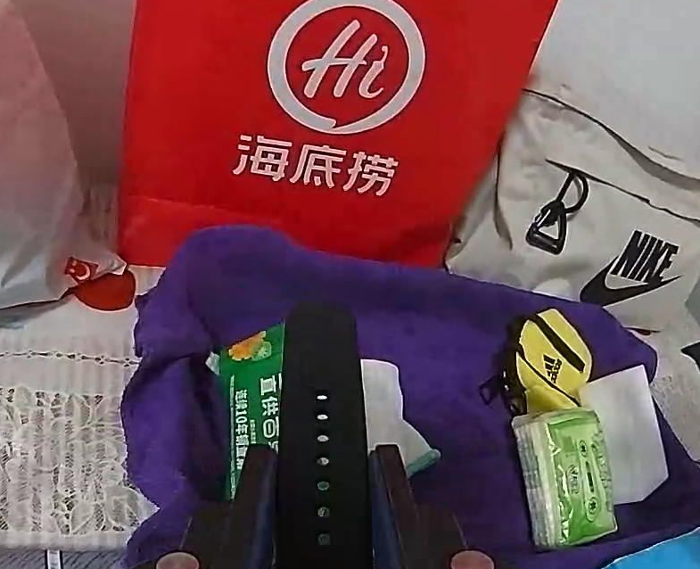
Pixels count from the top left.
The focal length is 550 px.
I'd like the distance from the camera to the surface at 41,528. (in cm)
19.4 cm

Which would the camera see as farther away: the surface at 267,525 or the surface at 499,209?
the surface at 499,209

Measured from the camera, is the surface at 529,37 farther than the surface at 444,346? (yes/no)
no

How far away from the viewer does the surface at 655,486 sit? (in cm)
29.4 cm

From the camera, how far is the surface at 531,342? (in cm)
36.4 cm

Determine the distance from the surface at 655,486 to the surface at 531,342. (in cm)
13.2 cm

Can you estimate how far the surface at 444,346 is from the surface at 529,37? (in cm)
20.6 cm

